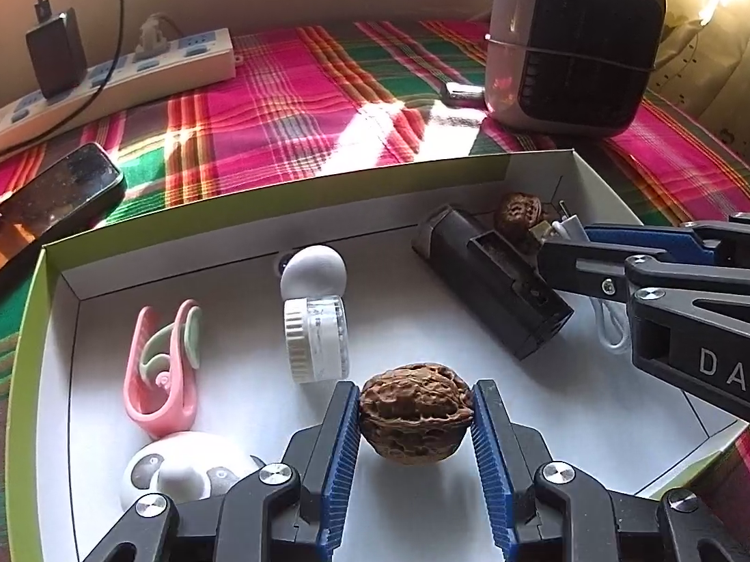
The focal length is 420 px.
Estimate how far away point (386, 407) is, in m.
0.106
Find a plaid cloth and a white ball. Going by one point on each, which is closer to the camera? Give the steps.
Plaid cloth: at (317, 100), depth ≈ 26.2 cm
White ball: at (317, 270), depth ≈ 14.0 cm
Depths: 14.0 < 26.2
Closer: white ball
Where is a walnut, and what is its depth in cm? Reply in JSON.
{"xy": [415, 408], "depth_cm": 10.6}
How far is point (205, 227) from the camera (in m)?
0.146
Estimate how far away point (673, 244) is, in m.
0.127
